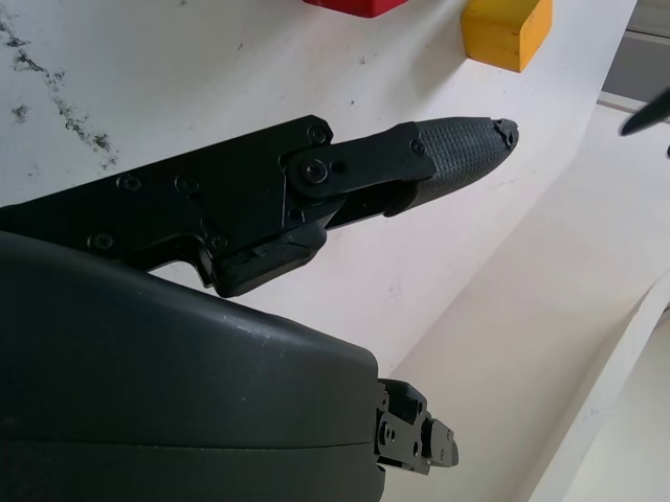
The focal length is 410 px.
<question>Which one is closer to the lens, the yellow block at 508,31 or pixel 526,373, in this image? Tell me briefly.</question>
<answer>Should be the yellow block at 508,31.</answer>
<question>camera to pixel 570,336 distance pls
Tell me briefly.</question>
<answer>86.0 cm from the camera.</answer>
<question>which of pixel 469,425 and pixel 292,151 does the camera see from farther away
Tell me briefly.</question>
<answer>It would be pixel 469,425.</answer>
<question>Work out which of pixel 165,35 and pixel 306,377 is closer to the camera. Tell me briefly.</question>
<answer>Pixel 306,377, by the look of it.</answer>
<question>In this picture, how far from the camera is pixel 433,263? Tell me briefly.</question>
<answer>52.7 cm or so.</answer>
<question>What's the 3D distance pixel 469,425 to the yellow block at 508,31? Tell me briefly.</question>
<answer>Looks like 70.1 cm.</answer>
